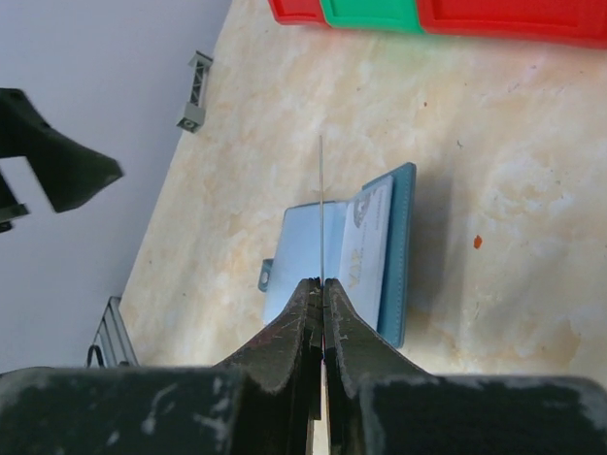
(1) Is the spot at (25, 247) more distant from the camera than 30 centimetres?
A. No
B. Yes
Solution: B
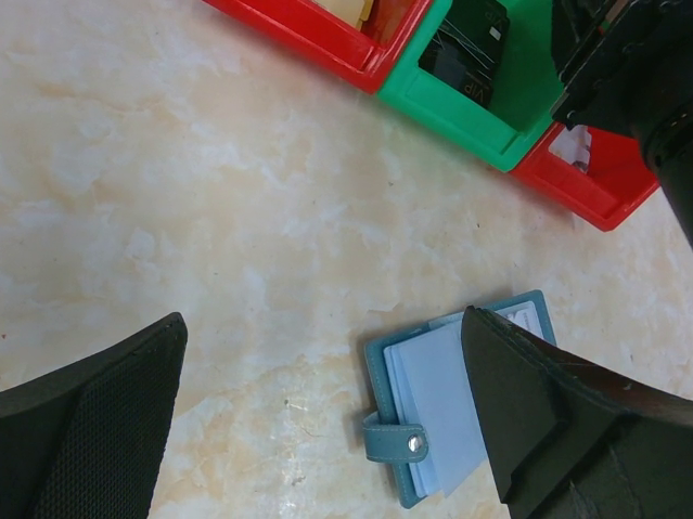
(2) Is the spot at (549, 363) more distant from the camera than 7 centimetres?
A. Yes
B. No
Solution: A
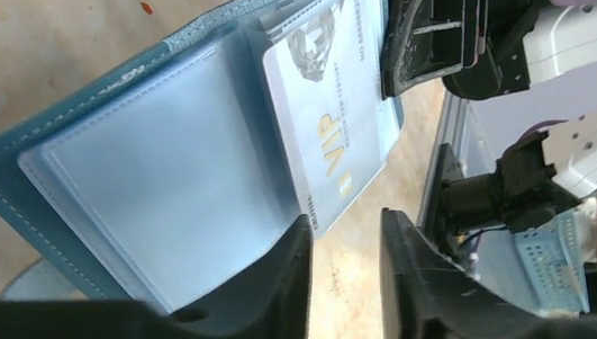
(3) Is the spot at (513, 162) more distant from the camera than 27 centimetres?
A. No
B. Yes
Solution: B
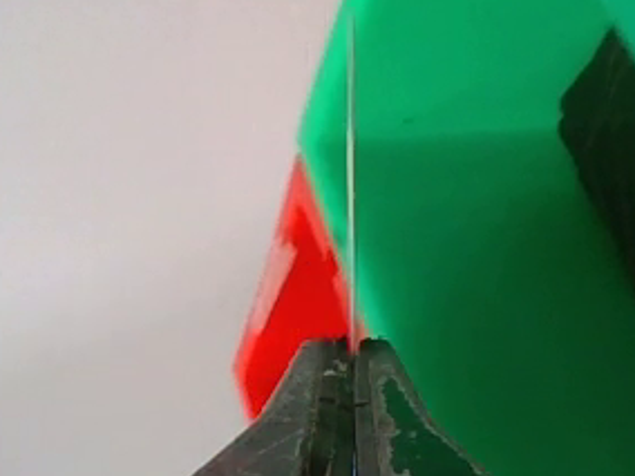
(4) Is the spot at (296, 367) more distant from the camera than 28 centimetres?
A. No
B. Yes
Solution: A
